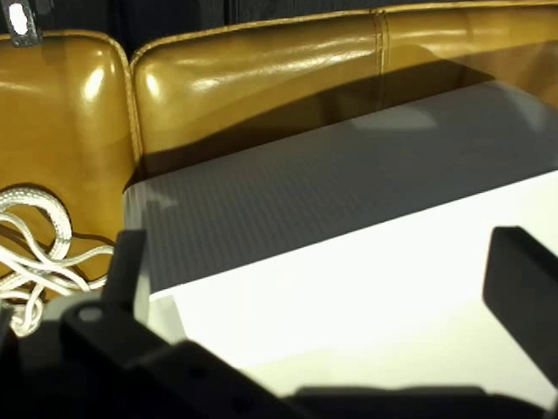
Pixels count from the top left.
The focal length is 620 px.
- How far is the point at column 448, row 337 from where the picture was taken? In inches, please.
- Somewhere near 28.0in.
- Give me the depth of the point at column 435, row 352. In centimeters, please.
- The depth is 69.8cm.
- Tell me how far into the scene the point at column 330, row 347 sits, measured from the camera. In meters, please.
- It's about 0.702m away.
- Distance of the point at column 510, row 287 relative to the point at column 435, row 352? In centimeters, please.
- ~56.6cm
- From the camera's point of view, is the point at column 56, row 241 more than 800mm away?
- No.
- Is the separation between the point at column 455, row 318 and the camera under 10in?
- No.
